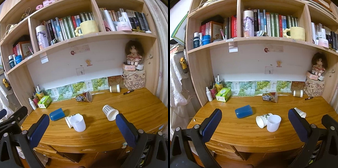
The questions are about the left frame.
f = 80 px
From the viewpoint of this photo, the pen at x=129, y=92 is 56.7 cm away.
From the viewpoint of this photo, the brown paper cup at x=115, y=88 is 60.1 cm away.
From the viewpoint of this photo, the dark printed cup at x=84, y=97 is 57.7 cm away.
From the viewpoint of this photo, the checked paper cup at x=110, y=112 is 37.9 cm away.
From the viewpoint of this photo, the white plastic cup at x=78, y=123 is 34.8 cm away.
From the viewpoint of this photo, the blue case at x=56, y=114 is 48.8 cm away.
